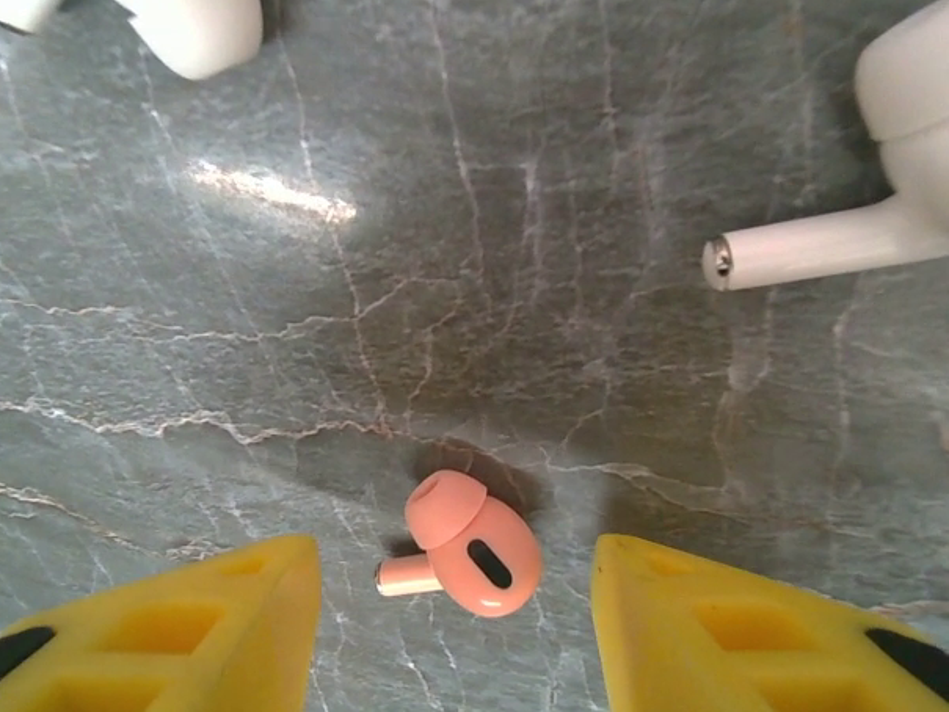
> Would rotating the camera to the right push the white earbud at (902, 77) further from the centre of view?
no
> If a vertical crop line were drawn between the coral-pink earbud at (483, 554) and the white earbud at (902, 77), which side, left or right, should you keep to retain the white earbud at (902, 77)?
right
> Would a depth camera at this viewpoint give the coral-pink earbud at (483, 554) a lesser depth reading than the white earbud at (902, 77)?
no
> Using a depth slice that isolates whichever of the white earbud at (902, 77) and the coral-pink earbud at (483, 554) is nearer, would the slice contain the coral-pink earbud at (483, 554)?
no
